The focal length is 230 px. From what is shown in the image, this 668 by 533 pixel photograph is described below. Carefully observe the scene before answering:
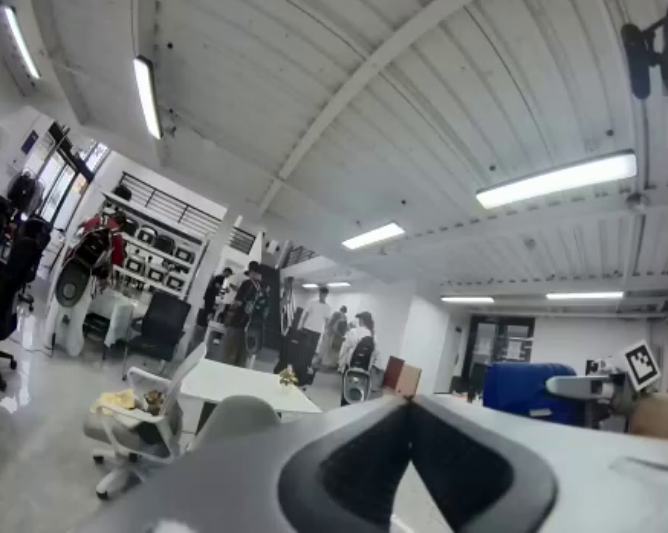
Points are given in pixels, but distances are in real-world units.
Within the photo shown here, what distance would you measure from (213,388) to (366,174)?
93.24 inches

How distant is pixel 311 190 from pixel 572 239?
346.6 cm

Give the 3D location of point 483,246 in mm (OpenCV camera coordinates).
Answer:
(2105, -327, 2835)

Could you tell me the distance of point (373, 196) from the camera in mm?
2821

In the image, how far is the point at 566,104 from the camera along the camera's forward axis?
2.800 feet

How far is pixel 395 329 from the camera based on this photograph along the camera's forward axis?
15.068 feet

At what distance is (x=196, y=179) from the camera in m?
3.826

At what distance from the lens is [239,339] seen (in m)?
3.061

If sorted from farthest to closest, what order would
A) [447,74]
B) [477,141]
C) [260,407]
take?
[477,141]
[447,74]
[260,407]

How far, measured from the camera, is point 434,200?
96.02 inches

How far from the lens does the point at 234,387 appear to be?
1178mm

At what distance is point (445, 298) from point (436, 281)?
0.551m

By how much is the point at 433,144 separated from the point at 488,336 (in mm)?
4729

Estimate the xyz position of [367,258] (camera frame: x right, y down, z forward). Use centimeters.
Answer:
(61.3, -14.7, 428.1)

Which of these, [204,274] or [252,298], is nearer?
[252,298]

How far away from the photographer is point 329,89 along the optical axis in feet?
5.535

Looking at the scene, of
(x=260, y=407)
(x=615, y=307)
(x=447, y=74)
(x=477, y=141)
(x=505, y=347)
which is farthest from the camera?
(x=505, y=347)

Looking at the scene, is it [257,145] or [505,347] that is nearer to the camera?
[257,145]

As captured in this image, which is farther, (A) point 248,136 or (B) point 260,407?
(A) point 248,136

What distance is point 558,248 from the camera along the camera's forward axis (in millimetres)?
2073

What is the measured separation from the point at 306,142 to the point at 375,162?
2.301ft

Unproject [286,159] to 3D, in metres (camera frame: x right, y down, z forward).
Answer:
(-0.602, -1.272, 2.751)

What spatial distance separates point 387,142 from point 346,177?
0.806 m
